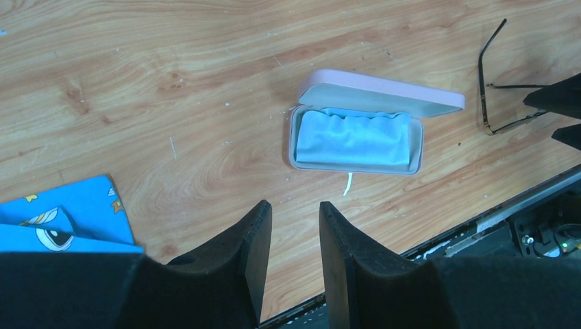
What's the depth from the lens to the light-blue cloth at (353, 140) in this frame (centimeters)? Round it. 33 centimeters.
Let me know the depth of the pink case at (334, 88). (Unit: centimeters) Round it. 26 centimeters.
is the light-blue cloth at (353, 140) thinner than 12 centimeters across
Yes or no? Yes.
